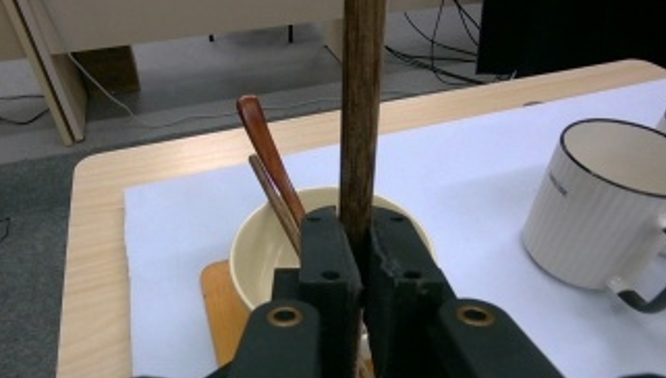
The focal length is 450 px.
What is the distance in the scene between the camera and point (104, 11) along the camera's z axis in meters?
1.408

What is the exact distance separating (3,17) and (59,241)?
2.280ft

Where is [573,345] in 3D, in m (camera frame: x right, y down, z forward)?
(0.160, 0.104, 0.299)

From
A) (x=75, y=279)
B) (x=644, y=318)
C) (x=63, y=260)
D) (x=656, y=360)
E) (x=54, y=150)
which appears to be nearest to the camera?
(x=656, y=360)

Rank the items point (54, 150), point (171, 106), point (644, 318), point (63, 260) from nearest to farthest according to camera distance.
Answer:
point (644, 318)
point (63, 260)
point (54, 150)
point (171, 106)

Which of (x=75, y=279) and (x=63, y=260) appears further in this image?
(x=63, y=260)

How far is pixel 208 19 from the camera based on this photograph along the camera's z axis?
5.070 ft

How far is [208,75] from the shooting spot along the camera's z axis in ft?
6.772

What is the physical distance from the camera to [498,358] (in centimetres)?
6.1

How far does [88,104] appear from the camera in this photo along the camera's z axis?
1.835 metres

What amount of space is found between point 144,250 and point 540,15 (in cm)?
161.8

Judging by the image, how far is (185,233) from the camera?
0.369m

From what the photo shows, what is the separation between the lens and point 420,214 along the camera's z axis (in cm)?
39.3

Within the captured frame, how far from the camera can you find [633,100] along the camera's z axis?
560 millimetres

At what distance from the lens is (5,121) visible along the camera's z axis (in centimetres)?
172.0

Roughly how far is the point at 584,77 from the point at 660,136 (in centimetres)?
37.1

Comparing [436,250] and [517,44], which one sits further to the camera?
[517,44]

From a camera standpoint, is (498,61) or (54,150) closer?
(54,150)

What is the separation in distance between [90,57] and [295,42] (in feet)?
3.295

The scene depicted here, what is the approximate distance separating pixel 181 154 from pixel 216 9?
1210mm

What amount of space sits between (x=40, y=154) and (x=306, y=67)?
118.2 centimetres

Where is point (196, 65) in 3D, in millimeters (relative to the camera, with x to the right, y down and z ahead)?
(-655, -586, 2148)

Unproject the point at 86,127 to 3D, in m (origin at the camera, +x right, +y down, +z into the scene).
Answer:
(-0.956, -0.236, 1.708)
